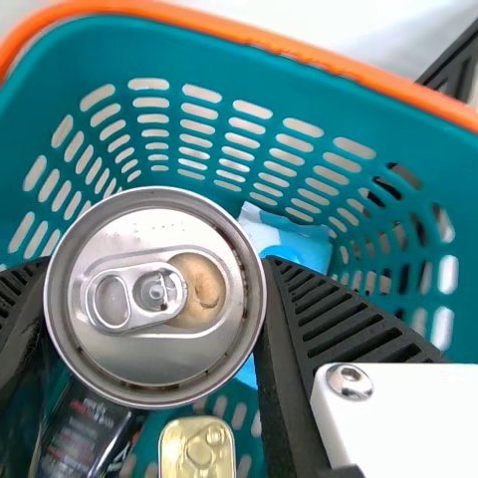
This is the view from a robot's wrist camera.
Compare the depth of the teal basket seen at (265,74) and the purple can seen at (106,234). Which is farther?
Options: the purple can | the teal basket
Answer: the teal basket
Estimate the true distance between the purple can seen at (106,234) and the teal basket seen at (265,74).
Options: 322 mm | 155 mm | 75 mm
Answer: 155 mm
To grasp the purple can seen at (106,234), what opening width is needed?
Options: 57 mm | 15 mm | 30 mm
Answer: 57 mm
